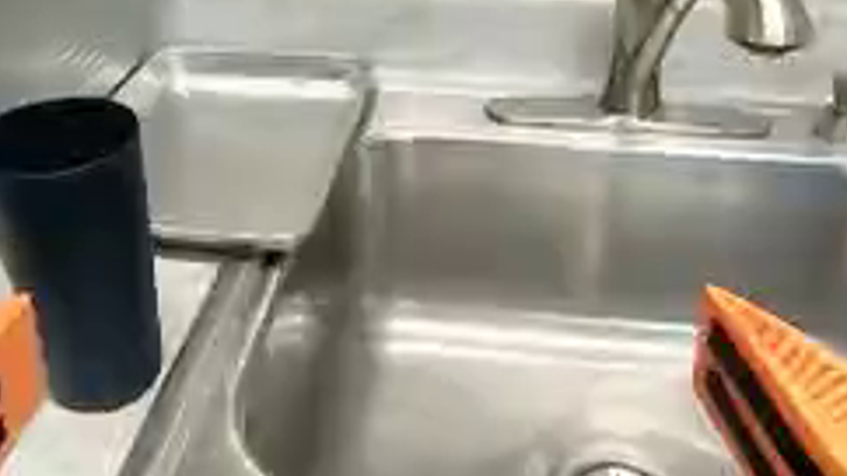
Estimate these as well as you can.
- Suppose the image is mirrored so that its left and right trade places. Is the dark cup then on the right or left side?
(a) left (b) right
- b
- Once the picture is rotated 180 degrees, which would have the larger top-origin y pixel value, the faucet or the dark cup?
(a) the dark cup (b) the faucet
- b
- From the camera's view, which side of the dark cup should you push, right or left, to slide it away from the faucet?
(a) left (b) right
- b
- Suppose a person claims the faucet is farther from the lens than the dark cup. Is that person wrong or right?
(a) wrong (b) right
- b
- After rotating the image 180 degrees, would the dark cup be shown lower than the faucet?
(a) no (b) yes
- a
